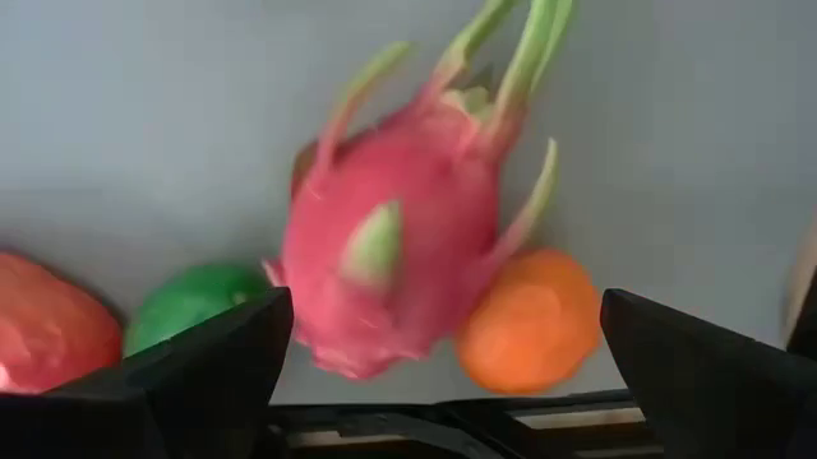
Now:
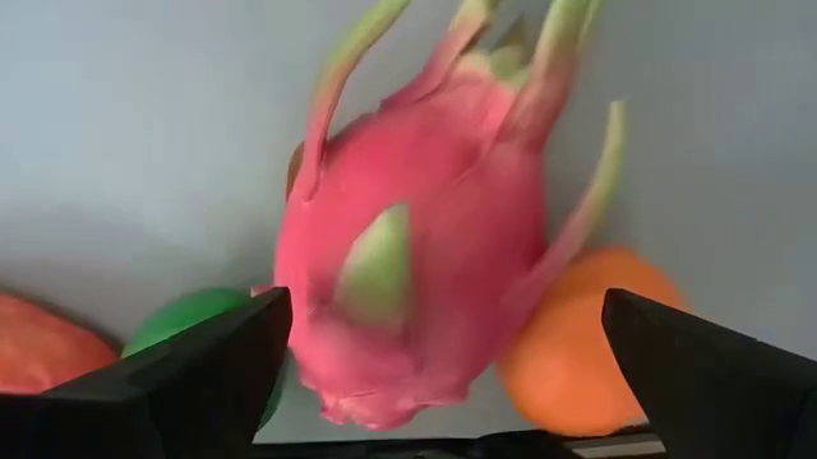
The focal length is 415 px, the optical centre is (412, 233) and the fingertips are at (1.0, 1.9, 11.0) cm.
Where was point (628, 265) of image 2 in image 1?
[560, 263]
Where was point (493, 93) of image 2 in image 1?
[464, 123]
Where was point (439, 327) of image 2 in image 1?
[416, 295]
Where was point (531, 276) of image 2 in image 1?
[484, 262]
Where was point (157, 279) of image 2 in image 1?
[165, 254]
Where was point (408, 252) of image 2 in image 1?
[397, 238]
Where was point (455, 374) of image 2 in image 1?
[422, 332]
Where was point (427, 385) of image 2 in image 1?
[400, 340]
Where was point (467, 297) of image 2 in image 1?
[438, 274]
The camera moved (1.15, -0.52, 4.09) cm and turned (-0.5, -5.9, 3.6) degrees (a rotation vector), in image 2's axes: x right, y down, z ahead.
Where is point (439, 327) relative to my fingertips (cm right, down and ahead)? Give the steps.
In image 1: (416, 295)
Lens distortion: small
With the camera's turn undone = (416, 295) rotated by (0.5, 5.9, -3.6) degrees = (463, 290)
Disparity in y = 290 - 327 = -37 px
Pixels from centre = 290 - 233 = 57 px
Depth = (focal length × move down - pixels from centre × move ahead) / disparity = (415 × (-0.52) - 57 × 4.09) / (-37) = (-215.8 - 233.13) / (-37) = -448.93 / (-37) = 12.1 cm
Right of the camera = (x - centre x) × depth / focal length = (439 - 412) × 12.1 / 415 = 0.8 cm
Down from the camera = (y - centre y) × depth / focal length = (327 - 233) × 12.1 / 415 = 2.7 cm
Offset = (right, down, depth) - fingertips = (0.8, 2.7, 12.1) - (1.0, 1.9, 11.0) = (-0.2, 0.8, 1.1) cm
Would the fingertips close on that exact spot? maybe
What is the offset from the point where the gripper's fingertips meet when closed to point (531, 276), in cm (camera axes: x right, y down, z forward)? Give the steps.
In image 1: (484, 262)
Lens distortion: small
With the camera's turn undone = (484, 262) rotated by (0.5, 5.9, -3.6) degrees = (531, 253)
Disparity in y = 253 - 276 = -23 px
Pixels from centre = 253 - 233 = 20 px
Depth = (focal length × move down - pixels from centre × move ahead) / disparity = (415 × (-0.52) - 20 × 4.09) / (-23) = (-215.8 - 81.8) / (-23) = -297.6 / (-23) = 12.9 cm
Right of the camera = (x - centre x) × depth / focal length = (531 - 412) × 12.9 / 415 = 3.7 cm
Down from the camera = (y - centre y) × depth / focal length = (276 - 233) × 12.9 / 415 = 1.3 cm
Offset = (right, down, depth) - fingertips = (3.7, 1.3, 12.9) - (1.0, 1.9, 11.0) = (2.7, -0.6, 1.9) cm
Would the fingertips close on that exact spot? no
